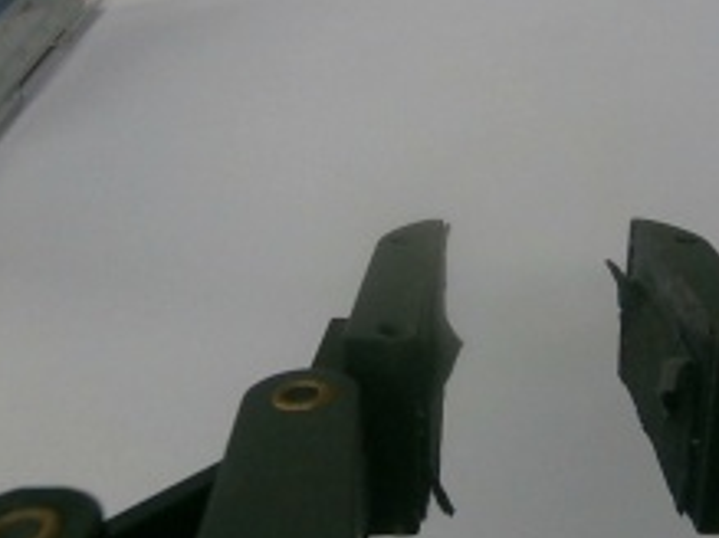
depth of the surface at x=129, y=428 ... 220mm
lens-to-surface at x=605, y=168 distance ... 214mm
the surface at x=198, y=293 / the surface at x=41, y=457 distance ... 64mm
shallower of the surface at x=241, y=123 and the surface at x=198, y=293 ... The surface at x=198, y=293
